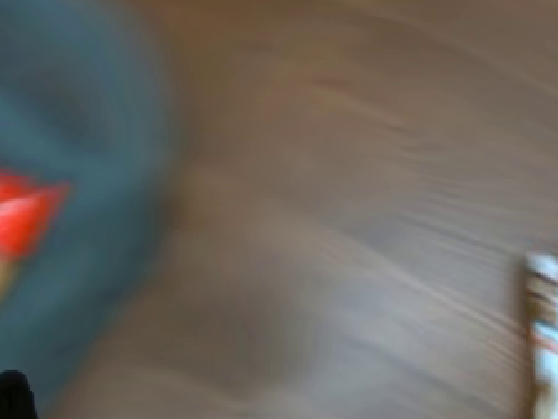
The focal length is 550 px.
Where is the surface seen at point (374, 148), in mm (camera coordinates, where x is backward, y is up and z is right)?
(-489, 55, 87)

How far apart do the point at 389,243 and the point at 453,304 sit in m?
0.08

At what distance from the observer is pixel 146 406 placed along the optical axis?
17.81 inches

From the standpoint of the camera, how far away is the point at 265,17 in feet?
1.68

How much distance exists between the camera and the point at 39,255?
0.44 metres

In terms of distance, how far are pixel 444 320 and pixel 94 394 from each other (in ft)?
0.98

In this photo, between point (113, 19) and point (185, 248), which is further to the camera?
point (113, 19)

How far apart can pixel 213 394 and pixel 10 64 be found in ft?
1.12

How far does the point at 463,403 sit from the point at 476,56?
31.6 cm

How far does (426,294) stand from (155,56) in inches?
12.76

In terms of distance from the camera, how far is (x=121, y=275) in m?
0.44

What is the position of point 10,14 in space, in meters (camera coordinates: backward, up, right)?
(-0.512, 0.179, -0.244)

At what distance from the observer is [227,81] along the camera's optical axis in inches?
19.68

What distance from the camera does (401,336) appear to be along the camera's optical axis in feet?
1.51

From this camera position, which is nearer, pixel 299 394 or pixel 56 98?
pixel 299 394

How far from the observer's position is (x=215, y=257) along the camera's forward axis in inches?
18.61

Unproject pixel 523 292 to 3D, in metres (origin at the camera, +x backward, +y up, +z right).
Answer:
(-0.466, -0.073, 0.216)

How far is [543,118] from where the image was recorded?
49.3 cm

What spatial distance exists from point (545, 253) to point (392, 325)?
0.502ft

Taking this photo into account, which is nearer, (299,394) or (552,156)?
(299,394)

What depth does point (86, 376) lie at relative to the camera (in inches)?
17.96
